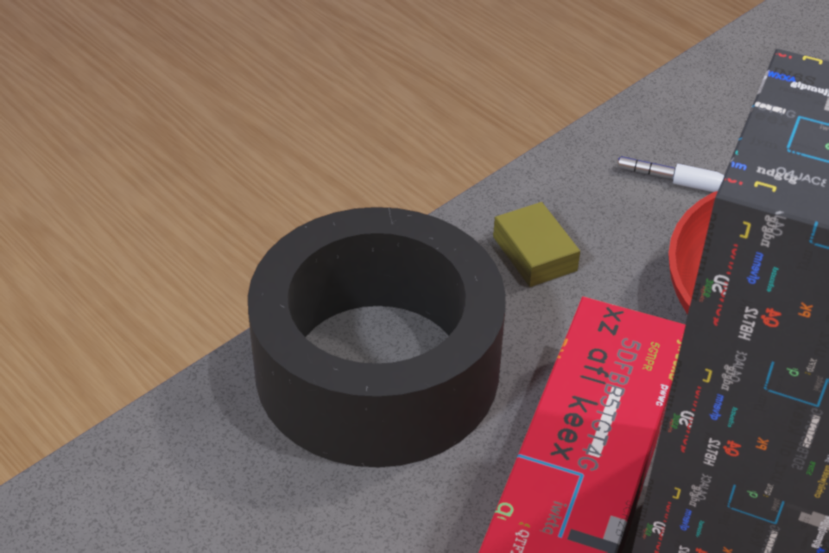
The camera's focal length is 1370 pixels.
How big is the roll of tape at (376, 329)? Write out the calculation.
True size ≈ 12.0 cm
Edges: (376, 206), (376, 467)
Size in pixels = 467 - 206 = 261 px
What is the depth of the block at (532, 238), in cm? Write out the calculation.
True size ≈ 4.0 cm
Edges: (513, 211), (560, 276)
Size in pixels = √((560 - 513)² + (276 - 211)²) = 80 px
Distance = focal length · true size / size in pixels = 1370 · 4.0 / 80 = 68.5 cm
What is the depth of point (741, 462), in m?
0.434
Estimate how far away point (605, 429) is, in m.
0.548
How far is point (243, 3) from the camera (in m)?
2.354
